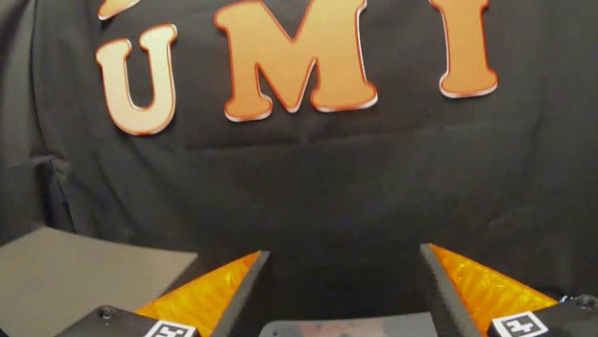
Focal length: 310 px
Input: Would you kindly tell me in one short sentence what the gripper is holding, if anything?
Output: The gripper is not holding anything.
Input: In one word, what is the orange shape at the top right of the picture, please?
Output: Letter
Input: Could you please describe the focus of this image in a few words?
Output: Slightly soft and blurry
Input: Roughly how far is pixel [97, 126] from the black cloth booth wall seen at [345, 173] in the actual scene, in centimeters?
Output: about 79.9 centimetres
